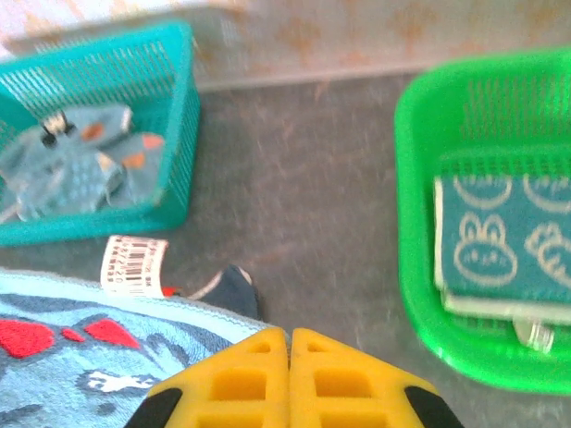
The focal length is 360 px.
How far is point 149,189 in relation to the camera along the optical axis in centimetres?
44.6

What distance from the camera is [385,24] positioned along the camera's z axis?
442mm

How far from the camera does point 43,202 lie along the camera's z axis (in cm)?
44.4

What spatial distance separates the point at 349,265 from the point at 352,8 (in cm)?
30.7

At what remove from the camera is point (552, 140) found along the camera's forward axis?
0.353 m

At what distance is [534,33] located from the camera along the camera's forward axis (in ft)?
1.405

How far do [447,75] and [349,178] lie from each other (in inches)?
5.59

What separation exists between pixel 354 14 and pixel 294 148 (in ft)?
0.590

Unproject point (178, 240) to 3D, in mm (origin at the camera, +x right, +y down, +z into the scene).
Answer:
(-125, 31, 425)

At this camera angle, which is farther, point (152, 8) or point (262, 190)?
point (152, 8)

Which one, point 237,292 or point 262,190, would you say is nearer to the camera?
point 237,292

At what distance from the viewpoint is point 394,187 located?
388 mm

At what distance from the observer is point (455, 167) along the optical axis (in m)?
0.373

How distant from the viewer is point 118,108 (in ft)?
1.614

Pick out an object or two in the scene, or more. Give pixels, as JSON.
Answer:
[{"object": "white barcode tag", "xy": [132, 262]}]

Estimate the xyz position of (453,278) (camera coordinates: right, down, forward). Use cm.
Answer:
(14.3, 5.5, 30.6)

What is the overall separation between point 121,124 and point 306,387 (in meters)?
0.499

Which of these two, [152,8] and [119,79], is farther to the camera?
[119,79]
